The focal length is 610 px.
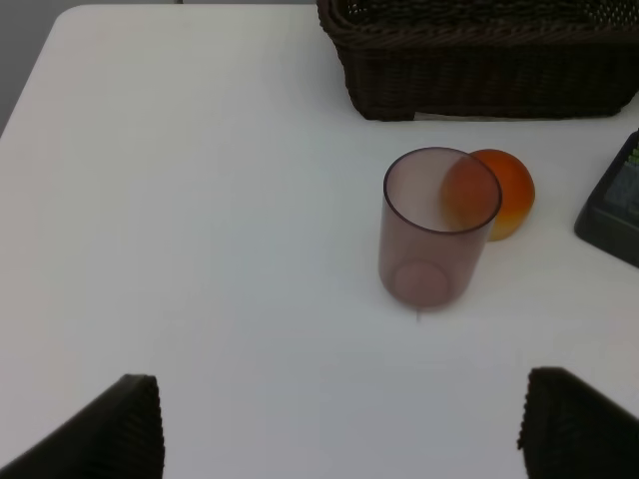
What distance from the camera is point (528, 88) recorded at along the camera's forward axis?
1.610 ft

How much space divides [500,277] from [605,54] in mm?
183

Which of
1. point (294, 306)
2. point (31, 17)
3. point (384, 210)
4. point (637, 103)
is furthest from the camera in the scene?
point (31, 17)

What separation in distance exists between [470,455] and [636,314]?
15.9 centimetres

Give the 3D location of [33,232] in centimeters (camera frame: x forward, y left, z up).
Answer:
(47.3, 22.0, 0.3)

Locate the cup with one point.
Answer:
(434, 230)

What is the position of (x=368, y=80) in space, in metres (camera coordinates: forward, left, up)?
(0.485, -0.040, 0.124)

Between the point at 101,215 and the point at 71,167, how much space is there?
6.2cm

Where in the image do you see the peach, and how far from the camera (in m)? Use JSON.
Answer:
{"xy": [510, 191], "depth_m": 0.439}

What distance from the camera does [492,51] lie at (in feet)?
1.49

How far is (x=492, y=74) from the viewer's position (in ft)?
1.56

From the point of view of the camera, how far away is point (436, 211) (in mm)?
415

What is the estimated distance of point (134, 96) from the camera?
560 mm

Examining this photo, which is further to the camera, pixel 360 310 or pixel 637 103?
pixel 637 103

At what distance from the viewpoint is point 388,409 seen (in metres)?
0.39

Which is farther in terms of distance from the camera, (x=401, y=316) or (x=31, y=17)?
(x=31, y=17)

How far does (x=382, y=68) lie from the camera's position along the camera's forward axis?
1.546 feet

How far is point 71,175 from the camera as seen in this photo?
0.51m
